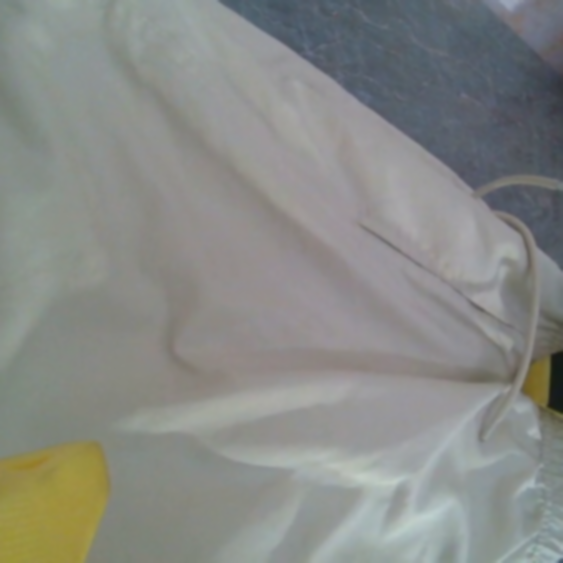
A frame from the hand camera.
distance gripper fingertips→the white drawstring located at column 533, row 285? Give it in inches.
That's about 11.3 inches.
